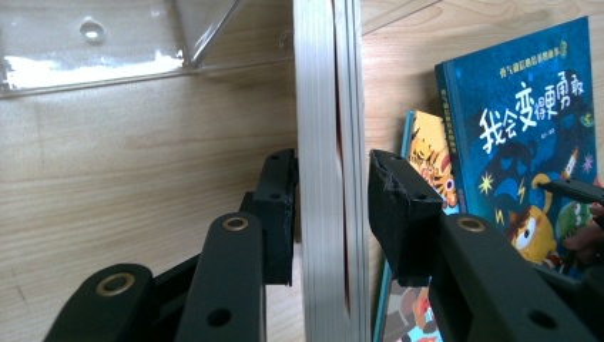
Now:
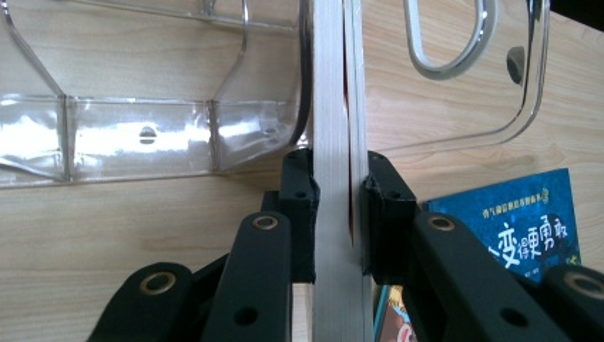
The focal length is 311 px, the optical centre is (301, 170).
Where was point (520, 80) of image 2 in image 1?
out of view
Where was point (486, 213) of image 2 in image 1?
[503, 71]
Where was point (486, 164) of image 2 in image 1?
[498, 23]
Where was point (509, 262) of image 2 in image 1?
[526, 124]
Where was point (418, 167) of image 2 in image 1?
[425, 29]
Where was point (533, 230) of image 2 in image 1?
[550, 88]
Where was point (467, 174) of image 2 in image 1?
[479, 35]
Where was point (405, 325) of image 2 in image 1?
hidden
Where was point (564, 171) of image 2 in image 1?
[584, 20]
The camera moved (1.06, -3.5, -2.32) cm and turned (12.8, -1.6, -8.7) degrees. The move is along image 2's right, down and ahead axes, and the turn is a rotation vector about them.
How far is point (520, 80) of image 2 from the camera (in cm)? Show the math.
Same point in image 1: out of view, so can't triangulate
Estimated depth: about 35.5 cm
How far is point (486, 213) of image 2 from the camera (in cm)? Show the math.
Same point in image 1: (503, 71)
Lens distortion: small
Without the rotation = (503, 71) rotated by (-12.8, 1.6, 8.7) degrees = (516, 173)
Parallax in y = 173 - 213 = -40 px
Pixels from centre = 173 - 170 = 3 px
Depth = (focal length * move down - pixels from centre * move ahead) / parallax = (311 * (-3.5) - 3 * (-2.32)) / (-40) = (-1088.5 - (-6.96)) / (-40) = -1081.54 / (-40) = 27.0 cm
